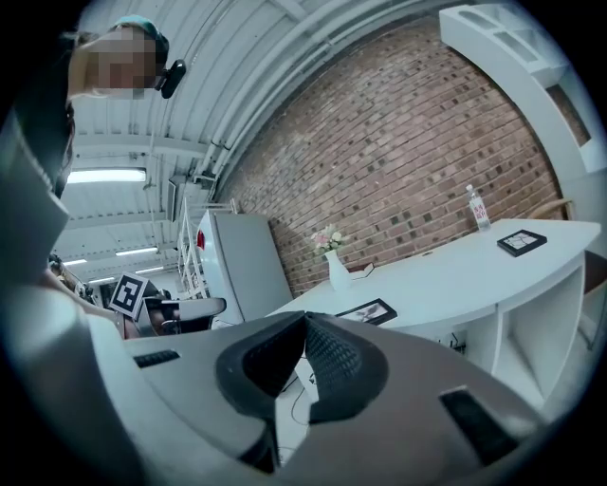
Input: How far back is the spot at (279, 187) relative to the spot at (380, 258), as seen by the camera? Use inches. Round it.
Output: 19
Input: Give the depth of the spot at (347, 123) relative to the camera. Use inches. Round it.
Output: 33
Input: Camera distance of the spot at (290, 160)? Use inches. Round it.
Output: 47
Input: Which is farther away in this picture, the spot at (189, 261) or the spot at (262, 229)?
Output: spot at (189, 261)
Input: What's the camera depth reading for the spot at (294, 177)? Use inches. Round it.
Output: 47
Input: Judging from the image, how far is the spot at (380, 258) from the spot at (262, 229)? Use inches. Round it.
Output: 39
